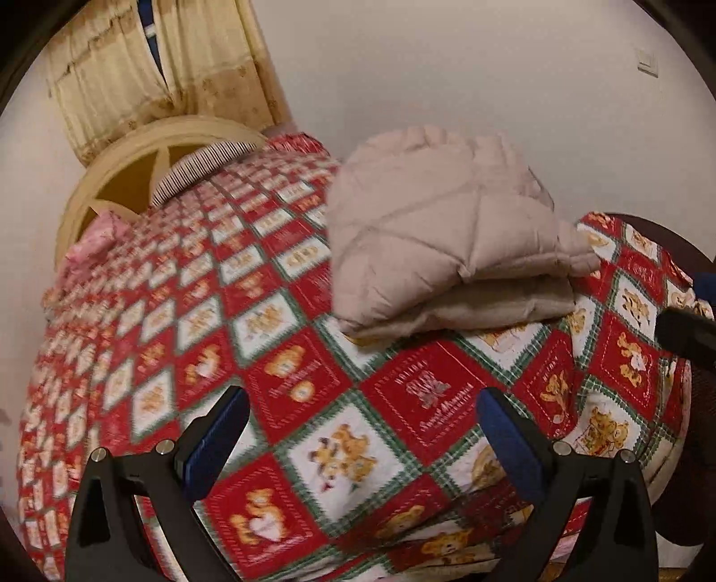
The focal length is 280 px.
What's nearer the camera in this picture, point (186, 167) or point (315, 354)? Answer in a sentence.
Pretty sure it's point (315, 354).

Determine whether point (364, 344) is located at a distance greater than 520 millimetres from the camera. Reply YES or NO.
NO

How far from the camera would you say point (400, 190) is (millimeters)? Answer in a sentence.
Point (400, 190) sits about 272 millimetres away.

In terms of depth, which comes first from the camera: point (302, 227) or point (468, 97)? Tell me briefly.
Point (302, 227), by the look of it.

From where this photo was taken, how far away is point (167, 128) (millimeters)? Tell me briefly.
Somewhere near 1090 millimetres.

Find the distance between point (167, 128) and point (364, 344). Answer in millimeters. Tell me briefly.
Approximately 1821 millimetres.

